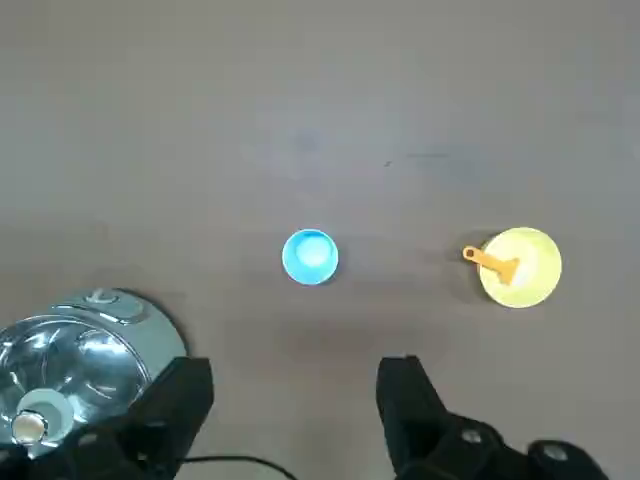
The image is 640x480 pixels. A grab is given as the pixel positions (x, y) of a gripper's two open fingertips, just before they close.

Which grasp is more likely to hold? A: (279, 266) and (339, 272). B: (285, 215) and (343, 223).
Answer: A

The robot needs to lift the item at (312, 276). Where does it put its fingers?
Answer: [[285, 239], [339, 262]]

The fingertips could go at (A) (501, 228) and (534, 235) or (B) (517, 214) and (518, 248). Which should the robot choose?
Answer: B

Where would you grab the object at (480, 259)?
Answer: [[472, 301], [514, 281]]

